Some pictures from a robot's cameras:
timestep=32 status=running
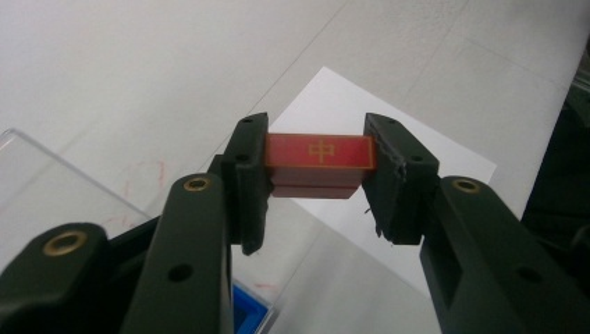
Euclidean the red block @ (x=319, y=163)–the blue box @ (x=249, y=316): 107 millimetres
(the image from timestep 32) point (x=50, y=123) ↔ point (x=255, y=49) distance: 162 millimetres
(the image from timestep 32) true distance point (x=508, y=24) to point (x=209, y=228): 334 millimetres
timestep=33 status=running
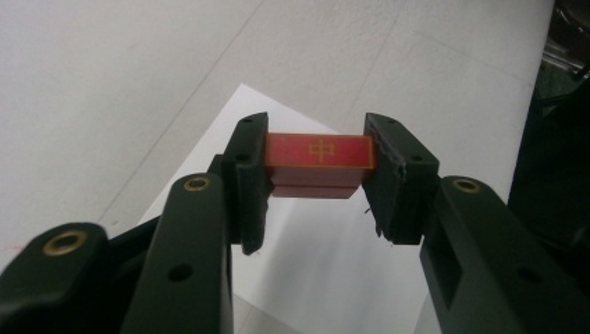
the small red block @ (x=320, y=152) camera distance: 100 millimetres
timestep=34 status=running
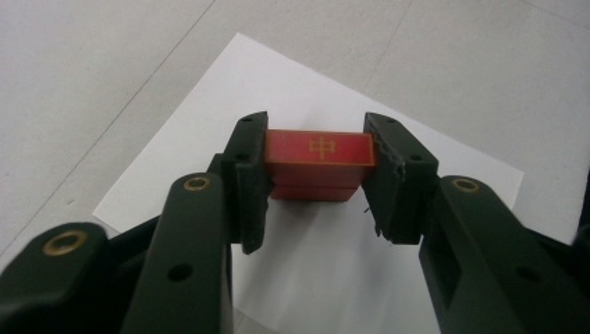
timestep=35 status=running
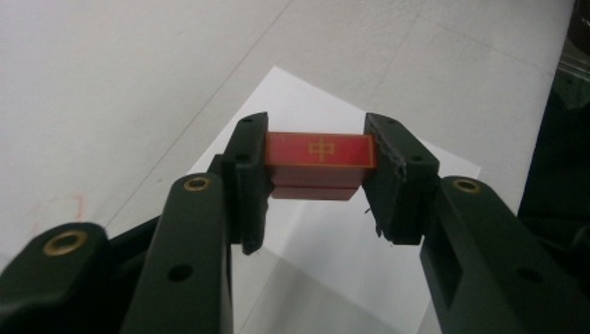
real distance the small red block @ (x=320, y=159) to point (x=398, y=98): 131 millimetres
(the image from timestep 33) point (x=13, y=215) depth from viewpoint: 156 millimetres
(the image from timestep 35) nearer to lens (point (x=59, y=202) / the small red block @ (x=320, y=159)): the small red block @ (x=320, y=159)
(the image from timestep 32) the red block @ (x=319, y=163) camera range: 98 millimetres
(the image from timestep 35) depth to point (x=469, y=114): 202 millimetres
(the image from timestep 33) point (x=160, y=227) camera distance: 63 millimetres
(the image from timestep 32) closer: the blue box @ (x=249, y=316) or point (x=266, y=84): the blue box @ (x=249, y=316)
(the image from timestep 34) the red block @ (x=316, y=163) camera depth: 96 millimetres
